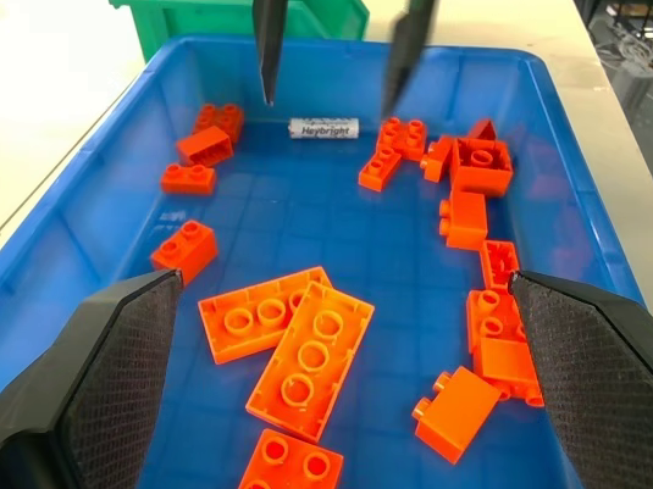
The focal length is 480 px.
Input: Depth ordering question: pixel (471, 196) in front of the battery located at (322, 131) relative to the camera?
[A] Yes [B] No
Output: A
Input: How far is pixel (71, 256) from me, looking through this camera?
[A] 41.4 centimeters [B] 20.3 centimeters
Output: B
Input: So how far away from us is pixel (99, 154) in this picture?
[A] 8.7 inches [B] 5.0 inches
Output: A
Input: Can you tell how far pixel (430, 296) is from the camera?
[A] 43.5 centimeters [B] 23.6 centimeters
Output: B
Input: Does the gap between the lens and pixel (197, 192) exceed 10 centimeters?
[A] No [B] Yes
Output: B
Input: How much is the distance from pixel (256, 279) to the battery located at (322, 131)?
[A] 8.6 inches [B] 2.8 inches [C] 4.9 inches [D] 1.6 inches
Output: C
